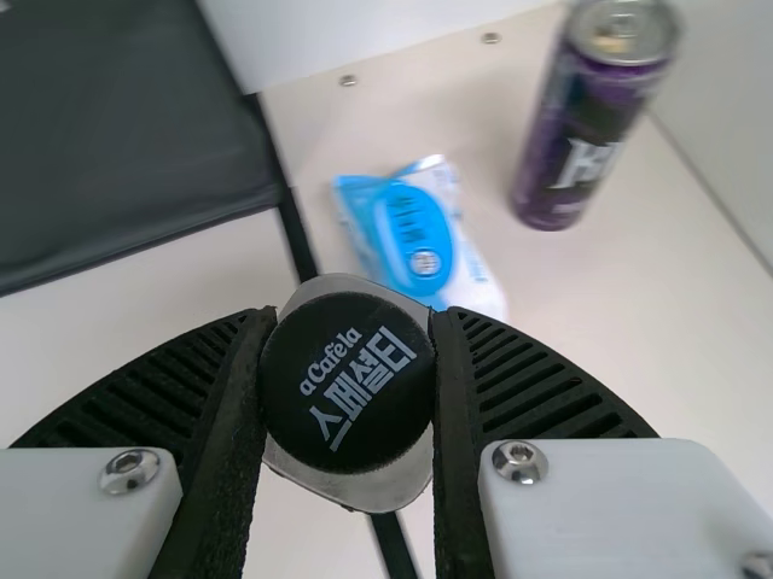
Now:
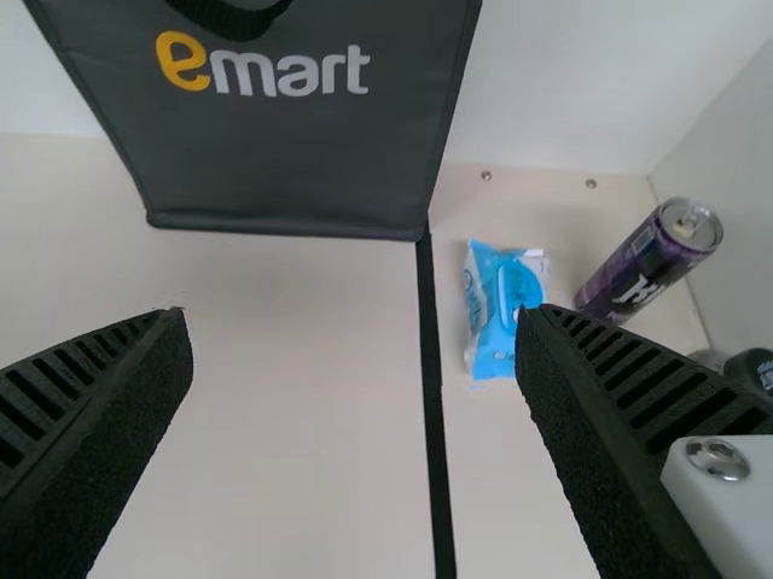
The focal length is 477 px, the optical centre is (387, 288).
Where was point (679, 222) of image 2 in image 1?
[603, 31]
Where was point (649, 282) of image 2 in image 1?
[591, 146]
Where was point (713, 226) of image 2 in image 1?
[660, 16]
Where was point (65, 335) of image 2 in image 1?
out of view
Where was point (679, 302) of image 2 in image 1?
[652, 153]
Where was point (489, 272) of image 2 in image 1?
[367, 213]
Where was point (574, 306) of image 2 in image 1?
[512, 213]
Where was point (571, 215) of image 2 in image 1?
[475, 90]
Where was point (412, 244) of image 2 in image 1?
[271, 209]
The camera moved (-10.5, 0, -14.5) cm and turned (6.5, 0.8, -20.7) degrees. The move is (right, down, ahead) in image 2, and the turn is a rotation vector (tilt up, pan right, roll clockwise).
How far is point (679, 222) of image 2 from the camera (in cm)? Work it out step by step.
Same point in image 1: (603, 31)
Lens distortion: small
Without the rotation = (603, 31) rotated by (-6.5, -0.8, 20.7) degrees = (650, 183)
Disparity in y = 183 − 222 = -39 px
Pixels from centre = 183 − 288 = -105 px
Depth = (focal length × move down − pixels from centre × move ahead) / disparity = (477 × 0 − (-105) × (-14.5)) / (-39) = (0 − 1522.5) / (-39) = -1522.5 / (-39) = 39.0 cm
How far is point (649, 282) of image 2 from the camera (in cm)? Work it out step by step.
Same point in image 1: (591, 146)
Lens distortion: small
Without the rotation = (591, 146) rotated by (-6.5, -0.8, 20.7) degrees = (606, 280)
Disparity in x = 606 − 649 = -43 px
Pixels from centre = 606 − 387 = 219 px
Depth = (focal length × move right − pixels from centre × move ahead) / disparity = (477 × (-10.5) − 219 × (-14.5)) / (-43) = (-5008.5 − (-3175.5)) / (-43) = -1833 / (-43) = 42.6 cm
